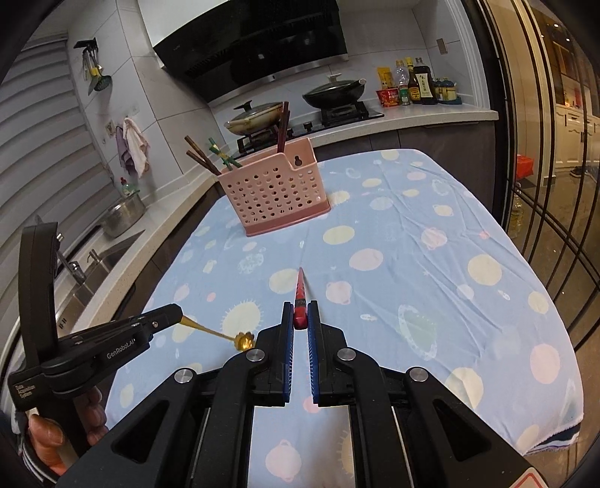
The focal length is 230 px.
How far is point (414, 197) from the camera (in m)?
0.398
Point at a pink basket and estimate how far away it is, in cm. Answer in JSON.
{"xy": [276, 190], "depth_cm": 41.8}
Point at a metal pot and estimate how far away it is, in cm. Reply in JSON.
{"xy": [338, 92], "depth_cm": 84.0}
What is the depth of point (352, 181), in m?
0.526
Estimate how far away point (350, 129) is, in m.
0.771
